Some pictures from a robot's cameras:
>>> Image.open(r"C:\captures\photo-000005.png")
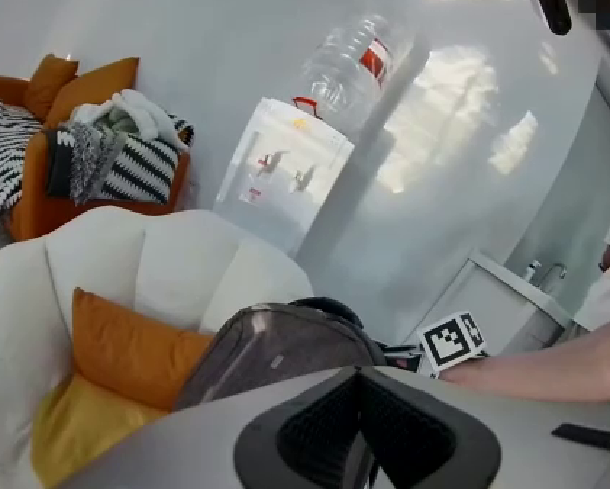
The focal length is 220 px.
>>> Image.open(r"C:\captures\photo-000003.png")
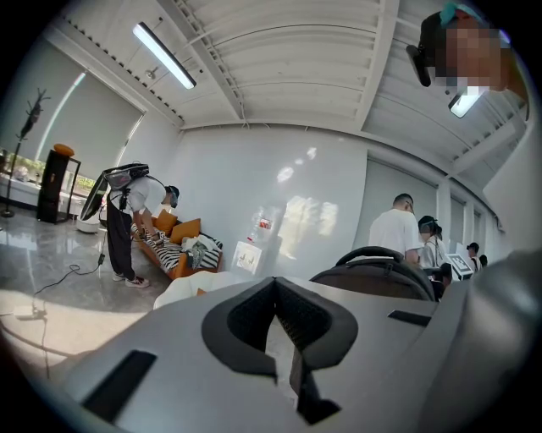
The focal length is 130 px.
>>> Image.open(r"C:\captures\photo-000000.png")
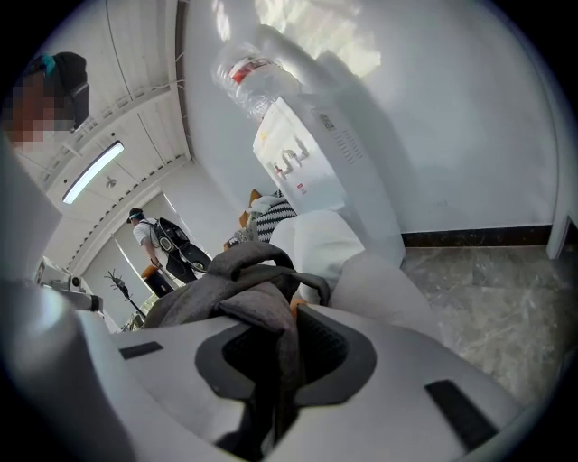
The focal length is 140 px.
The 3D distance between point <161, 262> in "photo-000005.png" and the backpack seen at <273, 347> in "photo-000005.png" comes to 34.7 cm.
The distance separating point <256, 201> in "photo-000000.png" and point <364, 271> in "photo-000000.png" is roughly 96.4 cm.
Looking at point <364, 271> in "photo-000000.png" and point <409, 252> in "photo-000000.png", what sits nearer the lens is point <364, 271> in "photo-000000.png".
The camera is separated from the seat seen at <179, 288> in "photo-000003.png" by 89.6 cm.
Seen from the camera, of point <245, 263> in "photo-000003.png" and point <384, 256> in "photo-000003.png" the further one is point <245, 263> in "photo-000003.png".
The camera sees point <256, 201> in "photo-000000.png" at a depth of 101.2 cm.
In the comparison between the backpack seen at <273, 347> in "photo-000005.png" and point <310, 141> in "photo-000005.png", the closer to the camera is the backpack seen at <273, 347> in "photo-000005.png".
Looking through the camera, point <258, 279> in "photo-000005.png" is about 50.0 cm away.
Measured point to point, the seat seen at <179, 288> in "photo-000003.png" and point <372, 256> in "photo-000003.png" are 135.4 cm apart.
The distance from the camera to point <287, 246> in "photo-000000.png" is 44.8 cm.
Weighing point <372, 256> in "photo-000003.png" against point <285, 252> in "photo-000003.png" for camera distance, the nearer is point <372, 256> in "photo-000003.png".
